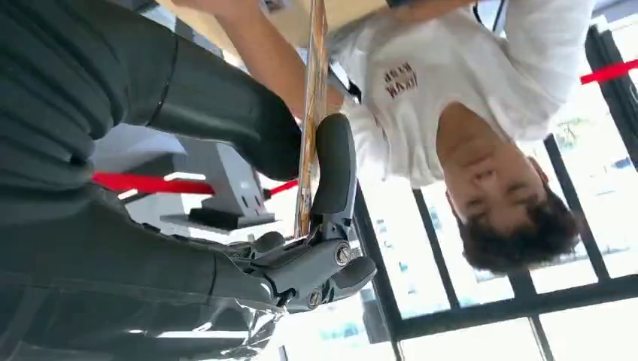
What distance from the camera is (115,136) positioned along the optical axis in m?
2.034
